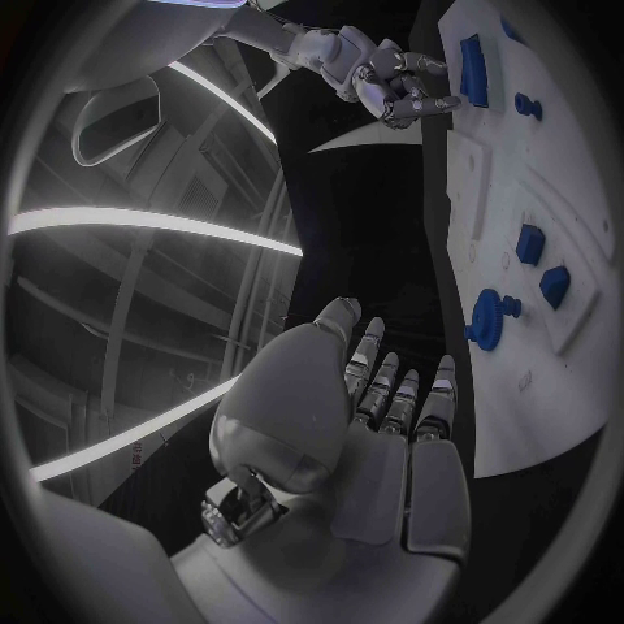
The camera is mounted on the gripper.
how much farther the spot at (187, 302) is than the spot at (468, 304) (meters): 1.59
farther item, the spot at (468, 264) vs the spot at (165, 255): spot at (165, 255)
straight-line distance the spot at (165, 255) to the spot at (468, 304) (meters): 2.49
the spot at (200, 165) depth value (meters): 1.84
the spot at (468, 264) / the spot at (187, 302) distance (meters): 2.38
